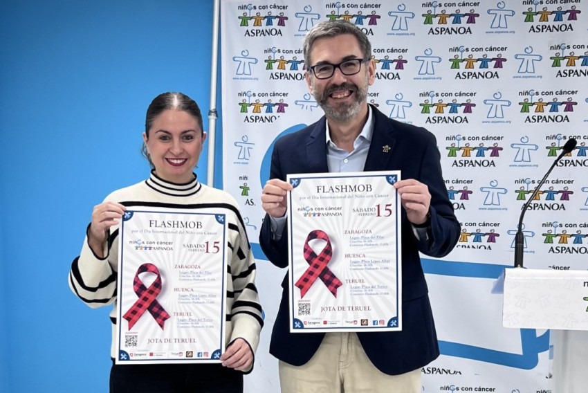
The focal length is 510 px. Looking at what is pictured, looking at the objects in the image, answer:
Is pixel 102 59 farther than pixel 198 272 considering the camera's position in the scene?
Yes

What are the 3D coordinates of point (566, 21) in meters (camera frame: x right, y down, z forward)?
(1.47, -0.94, 2.73)

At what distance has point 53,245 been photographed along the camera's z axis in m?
3.00

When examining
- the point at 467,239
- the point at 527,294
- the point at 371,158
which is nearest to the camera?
the point at 527,294

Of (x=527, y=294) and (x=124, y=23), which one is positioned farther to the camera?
(x=124, y=23)

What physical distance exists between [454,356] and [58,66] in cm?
282

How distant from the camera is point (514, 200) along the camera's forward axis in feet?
9.15

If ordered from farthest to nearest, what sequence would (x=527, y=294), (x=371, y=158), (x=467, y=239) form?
(x=467, y=239)
(x=371, y=158)
(x=527, y=294)

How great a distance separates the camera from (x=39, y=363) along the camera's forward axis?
9.87 feet

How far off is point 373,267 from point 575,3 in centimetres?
218

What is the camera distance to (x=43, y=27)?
2.97m

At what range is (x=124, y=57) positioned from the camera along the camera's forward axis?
2.97 meters

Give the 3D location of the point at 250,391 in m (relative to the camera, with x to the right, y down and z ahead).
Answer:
(-0.25, 1.11, 2.89)

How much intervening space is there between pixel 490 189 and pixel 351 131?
4.90 feet

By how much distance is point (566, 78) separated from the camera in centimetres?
274

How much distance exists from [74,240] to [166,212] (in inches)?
69.4

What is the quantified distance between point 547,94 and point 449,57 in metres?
0.56

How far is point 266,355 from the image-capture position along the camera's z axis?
2.88m

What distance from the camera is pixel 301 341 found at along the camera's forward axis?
1.55 metres

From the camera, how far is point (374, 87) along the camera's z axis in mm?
2855

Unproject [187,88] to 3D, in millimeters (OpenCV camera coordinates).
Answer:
(-622, -631, 2980)

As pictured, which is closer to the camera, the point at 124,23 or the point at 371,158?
the point at 371,158

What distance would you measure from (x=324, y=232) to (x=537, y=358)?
198cm
